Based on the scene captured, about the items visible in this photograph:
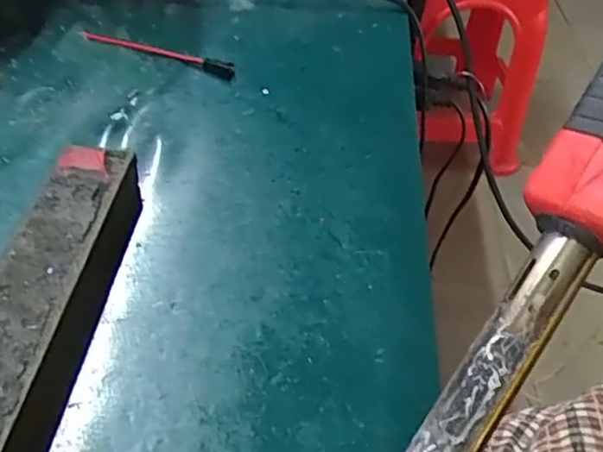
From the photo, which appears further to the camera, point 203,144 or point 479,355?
point 203,144

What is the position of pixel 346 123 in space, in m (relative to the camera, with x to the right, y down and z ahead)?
(0.025, -0.056, 0.334)

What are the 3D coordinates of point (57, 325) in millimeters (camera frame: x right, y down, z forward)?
(-82, 34, 204)

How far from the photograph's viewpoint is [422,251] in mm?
264

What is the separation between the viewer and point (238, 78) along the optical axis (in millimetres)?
350

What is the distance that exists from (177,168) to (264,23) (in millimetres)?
155

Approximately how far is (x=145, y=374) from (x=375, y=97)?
21.4 centimetres

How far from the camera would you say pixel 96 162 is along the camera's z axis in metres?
0.260

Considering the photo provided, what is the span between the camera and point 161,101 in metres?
0.328

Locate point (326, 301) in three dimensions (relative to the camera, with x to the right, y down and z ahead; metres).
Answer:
(0.010, 0.030, 0.244)

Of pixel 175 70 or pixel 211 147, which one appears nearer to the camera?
pixel 211 147

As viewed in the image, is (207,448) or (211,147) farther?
(211,147)

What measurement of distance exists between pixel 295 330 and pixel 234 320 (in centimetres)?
2.4

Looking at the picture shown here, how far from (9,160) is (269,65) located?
0.158 metres

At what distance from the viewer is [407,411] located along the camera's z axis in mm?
215

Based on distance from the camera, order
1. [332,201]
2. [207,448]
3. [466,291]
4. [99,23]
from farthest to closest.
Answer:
[466,291] → [99,23] → [332,201] → [207,448]

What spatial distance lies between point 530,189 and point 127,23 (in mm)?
315

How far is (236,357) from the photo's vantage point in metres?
0.223

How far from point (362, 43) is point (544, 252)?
268 mm

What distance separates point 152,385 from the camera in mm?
213

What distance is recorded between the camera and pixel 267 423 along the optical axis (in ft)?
0.677

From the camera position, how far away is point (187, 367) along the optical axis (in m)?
0.218

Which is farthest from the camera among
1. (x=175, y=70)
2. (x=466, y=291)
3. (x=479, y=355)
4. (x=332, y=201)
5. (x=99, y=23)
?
(x=466, y=291)
